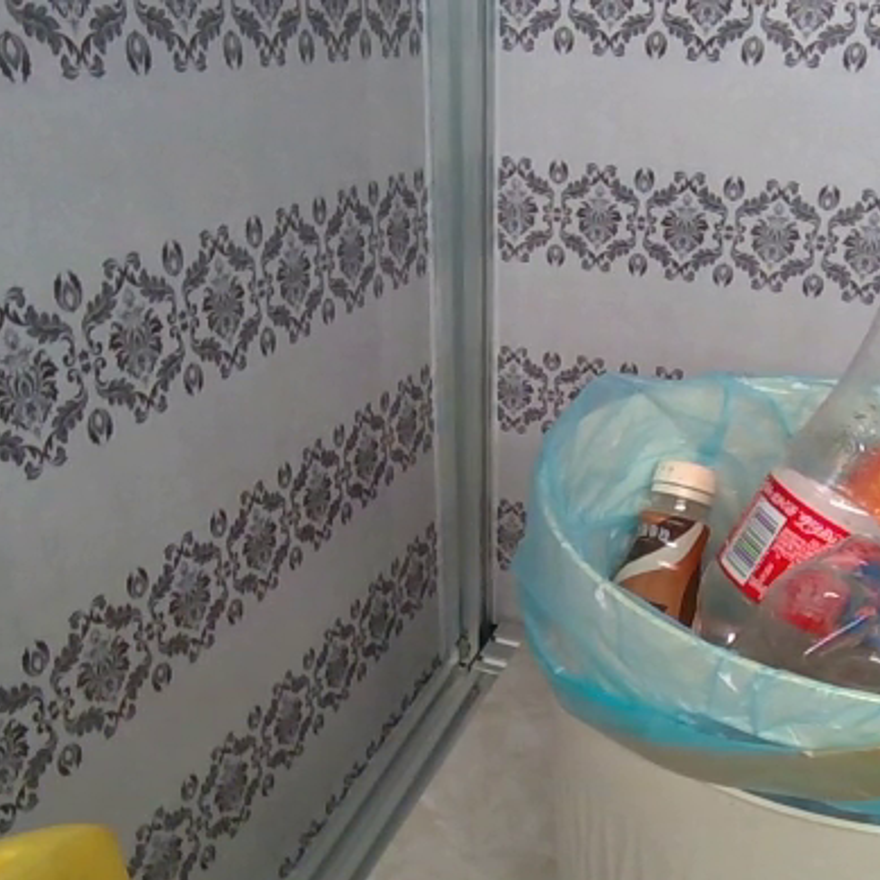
Camera's-eye view: which sideways move, left or right, would risk hitting the red label @ column 783, row 530?
Answer:
Right
Suppose the photo fades out column by column, beginning on the right. Is the white cap @ column 677, row 476 gone before the middle of the picture?
Answer:
Yes
